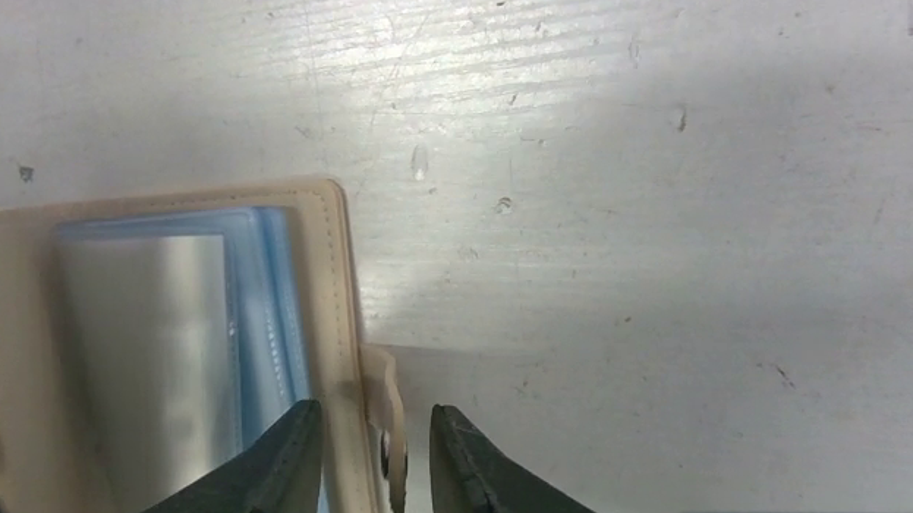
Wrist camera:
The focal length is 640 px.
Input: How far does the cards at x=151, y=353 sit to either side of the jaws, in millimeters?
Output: 51 mm to the left.
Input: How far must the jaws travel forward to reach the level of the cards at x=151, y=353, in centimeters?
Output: 1.0 cm.
